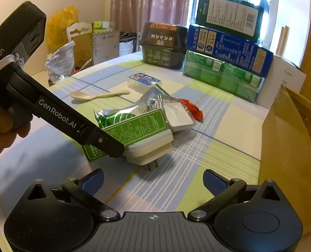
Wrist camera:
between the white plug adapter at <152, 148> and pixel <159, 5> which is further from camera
pixel <159, 5>
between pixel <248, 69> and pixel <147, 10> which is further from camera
pixel <147, 10>
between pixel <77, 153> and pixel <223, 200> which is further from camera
pixel <77, 153>
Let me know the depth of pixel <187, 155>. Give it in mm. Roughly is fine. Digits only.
237
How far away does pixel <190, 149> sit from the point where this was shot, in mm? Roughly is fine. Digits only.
248
